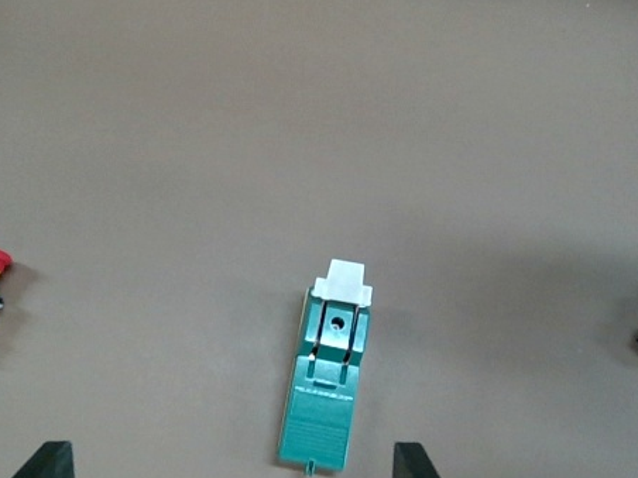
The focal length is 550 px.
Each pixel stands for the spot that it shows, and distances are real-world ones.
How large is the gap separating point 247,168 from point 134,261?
116 millimetres

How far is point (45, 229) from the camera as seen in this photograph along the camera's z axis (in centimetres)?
40.3

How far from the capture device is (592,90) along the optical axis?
1.684 ft

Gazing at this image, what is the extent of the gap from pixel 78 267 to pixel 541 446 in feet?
1.177

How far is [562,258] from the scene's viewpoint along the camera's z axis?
0.446 metres

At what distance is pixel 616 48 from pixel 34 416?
22.94 inches

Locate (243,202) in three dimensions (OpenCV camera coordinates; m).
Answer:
(-0.060, -0.028, 0.431)

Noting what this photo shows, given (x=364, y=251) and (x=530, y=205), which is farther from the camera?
(x=530, y=205)

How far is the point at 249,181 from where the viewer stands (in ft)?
1.439

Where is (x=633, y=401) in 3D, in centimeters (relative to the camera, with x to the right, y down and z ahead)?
(22.9, 11.9, 40.8)

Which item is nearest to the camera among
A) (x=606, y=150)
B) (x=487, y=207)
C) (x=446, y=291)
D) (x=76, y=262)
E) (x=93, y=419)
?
(x=93, y=419)

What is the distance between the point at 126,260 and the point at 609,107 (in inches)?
17.11

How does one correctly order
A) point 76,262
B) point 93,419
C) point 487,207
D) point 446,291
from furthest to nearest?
1. point 487,207
2. point 446,291
3. point 76,262
4. point 93,419

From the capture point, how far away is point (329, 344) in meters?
0.350

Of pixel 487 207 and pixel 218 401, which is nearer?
pixel 218 401

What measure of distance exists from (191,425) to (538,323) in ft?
0.879

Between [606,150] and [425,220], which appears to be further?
[606,150]

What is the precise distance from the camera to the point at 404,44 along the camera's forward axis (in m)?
0.508

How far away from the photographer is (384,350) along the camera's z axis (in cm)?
40.0

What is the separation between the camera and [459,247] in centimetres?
43.9

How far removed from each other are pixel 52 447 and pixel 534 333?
367 mm

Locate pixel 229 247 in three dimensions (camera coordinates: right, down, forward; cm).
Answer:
(-6.9, 0.7, 41.6)

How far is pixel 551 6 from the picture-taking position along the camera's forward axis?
54.6cm
